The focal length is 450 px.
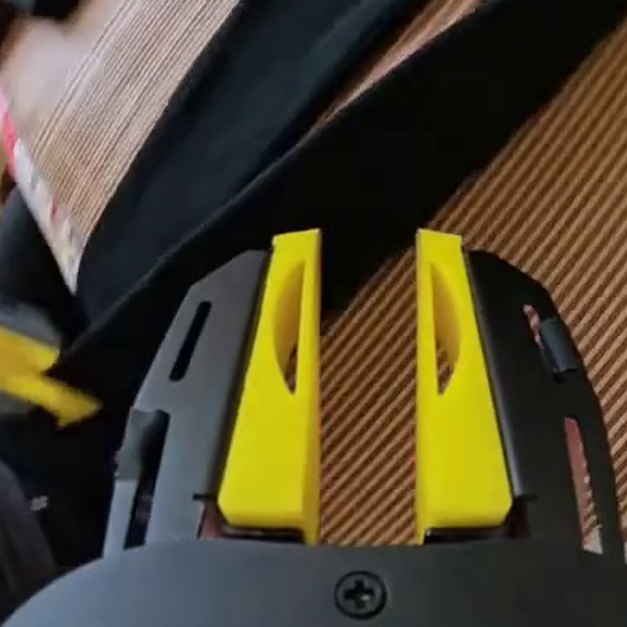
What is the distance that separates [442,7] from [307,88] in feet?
0.370

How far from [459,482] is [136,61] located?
454mm

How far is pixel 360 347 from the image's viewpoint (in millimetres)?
289

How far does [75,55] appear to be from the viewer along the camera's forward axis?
0.433 m

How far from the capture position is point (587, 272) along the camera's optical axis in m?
0.225

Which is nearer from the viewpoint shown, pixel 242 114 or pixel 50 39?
pixel 242 114

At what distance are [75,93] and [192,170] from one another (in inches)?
9.14

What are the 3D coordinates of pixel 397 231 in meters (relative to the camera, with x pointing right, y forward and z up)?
(0.051, 0.264, 0.050)

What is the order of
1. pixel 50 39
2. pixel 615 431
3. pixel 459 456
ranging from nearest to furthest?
pixel 459 456, pixel 615 431, pixel 50 39

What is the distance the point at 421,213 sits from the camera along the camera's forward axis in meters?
0.259

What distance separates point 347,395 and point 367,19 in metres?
0.262

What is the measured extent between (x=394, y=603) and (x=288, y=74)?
0.325 meters

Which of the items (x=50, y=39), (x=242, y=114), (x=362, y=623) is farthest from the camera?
(x=50, y=39)

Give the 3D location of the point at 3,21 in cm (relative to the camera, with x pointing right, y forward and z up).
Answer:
(-52.4, 53.3, 44.6)

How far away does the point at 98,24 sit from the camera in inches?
16.42

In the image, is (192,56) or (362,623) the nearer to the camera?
(362,623)

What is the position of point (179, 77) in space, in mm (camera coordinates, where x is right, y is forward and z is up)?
(-120, 344, 199)

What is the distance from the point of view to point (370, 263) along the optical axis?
0.276 m

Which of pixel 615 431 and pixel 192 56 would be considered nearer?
pixel 615 431

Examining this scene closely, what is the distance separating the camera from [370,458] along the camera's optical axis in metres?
0.290

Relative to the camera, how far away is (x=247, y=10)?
31.3 centimetres

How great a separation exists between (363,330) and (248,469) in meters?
0.223

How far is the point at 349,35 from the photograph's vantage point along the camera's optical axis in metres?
0.277
